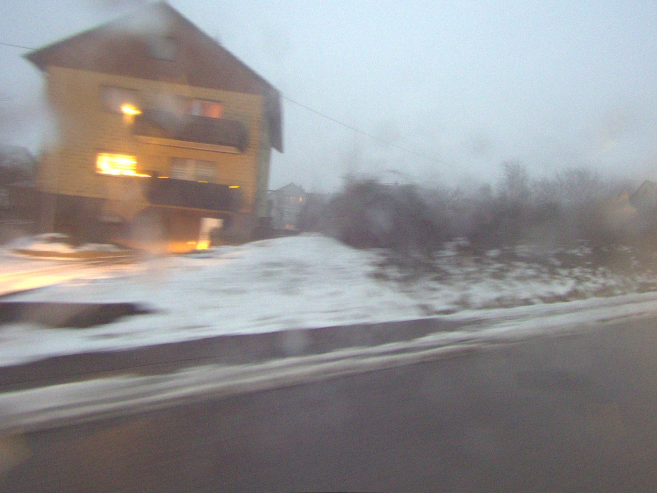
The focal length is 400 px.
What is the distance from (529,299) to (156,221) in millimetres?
15973

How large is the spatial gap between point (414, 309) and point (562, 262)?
796 centimetres

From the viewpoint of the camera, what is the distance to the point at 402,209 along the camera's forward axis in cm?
1056

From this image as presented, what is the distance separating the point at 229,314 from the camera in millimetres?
6785

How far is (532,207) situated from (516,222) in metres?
0.96

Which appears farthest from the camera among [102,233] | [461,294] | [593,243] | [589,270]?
[102,233]

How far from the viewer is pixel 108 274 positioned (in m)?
7.19

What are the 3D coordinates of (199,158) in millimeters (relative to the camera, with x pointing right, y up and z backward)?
(-6122, 3999, -19377)

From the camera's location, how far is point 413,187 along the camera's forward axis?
1090 cm

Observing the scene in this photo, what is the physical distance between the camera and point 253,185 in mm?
19600

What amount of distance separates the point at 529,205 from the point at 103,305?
43.7ft

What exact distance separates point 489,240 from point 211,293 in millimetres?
8692

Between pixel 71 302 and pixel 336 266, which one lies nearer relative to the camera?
pixel 71 302

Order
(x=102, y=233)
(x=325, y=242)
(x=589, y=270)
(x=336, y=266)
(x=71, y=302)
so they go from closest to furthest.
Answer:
(x=71, y=302) → (x=336, y=266) → (x=325, y=242) → (x=589, y=270) → (x=102, y=233)

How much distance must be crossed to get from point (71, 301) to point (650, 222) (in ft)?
82.8

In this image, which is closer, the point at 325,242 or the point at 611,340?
the point at 611,340

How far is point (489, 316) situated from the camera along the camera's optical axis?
821 centimetres

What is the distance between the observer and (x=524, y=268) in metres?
12.1

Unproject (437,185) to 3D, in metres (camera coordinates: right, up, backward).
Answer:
(3.06, 1.66, -11.29)

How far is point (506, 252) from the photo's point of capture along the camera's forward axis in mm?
12084

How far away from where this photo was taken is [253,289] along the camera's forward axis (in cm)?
745

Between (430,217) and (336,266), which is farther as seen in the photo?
(430,217)

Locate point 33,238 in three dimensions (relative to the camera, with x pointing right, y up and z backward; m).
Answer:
(-9.93, 0.26, -13.86)
